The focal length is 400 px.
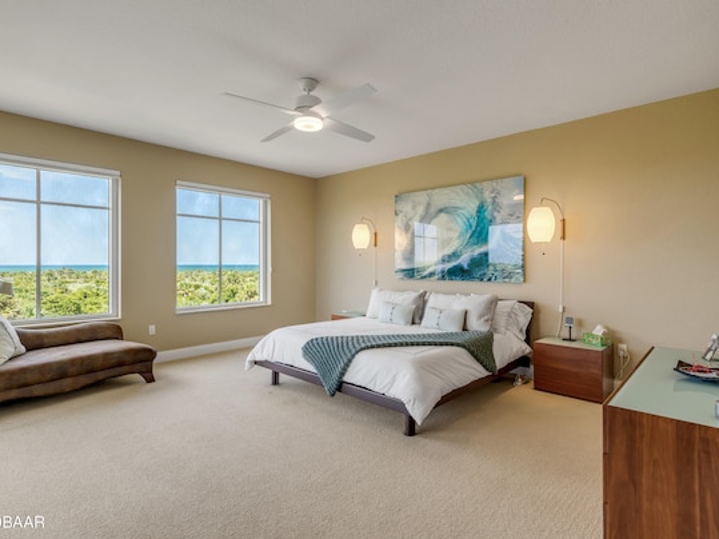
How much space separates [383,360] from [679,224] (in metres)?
3.00

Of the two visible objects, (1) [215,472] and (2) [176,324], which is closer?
(1) [215,472]

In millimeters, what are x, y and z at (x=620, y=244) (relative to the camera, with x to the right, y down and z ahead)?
(2602, -246, 3901)

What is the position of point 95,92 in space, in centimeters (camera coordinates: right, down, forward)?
(-238, -160, 358)

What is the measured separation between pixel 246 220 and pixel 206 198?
71 centimetres

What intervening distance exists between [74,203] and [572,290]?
576 cm

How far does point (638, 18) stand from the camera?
7.93 ft

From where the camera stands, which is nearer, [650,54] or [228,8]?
[228,8]

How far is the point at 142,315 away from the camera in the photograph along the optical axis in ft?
16.8

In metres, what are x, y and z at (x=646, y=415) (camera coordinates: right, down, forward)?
(1.16, 0.59, 1.59)

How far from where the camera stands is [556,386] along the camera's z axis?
391cm

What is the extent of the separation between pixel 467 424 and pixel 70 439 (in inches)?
119

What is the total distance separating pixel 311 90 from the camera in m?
3.30

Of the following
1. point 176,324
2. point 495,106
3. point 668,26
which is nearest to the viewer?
point 668,26

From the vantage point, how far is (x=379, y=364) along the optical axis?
3.25 meters

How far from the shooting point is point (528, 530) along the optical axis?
6.44 ft

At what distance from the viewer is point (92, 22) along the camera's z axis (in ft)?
8.25

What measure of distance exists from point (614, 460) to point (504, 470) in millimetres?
1034

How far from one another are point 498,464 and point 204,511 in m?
1.79

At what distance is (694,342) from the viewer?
11.7ft

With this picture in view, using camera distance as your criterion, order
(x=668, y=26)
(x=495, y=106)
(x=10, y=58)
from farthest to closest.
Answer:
(x=495, y=106)
(x=10, y=58)
(x=668, y=26)

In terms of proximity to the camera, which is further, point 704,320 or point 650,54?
point 704,320

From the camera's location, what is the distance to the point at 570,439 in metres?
2.95
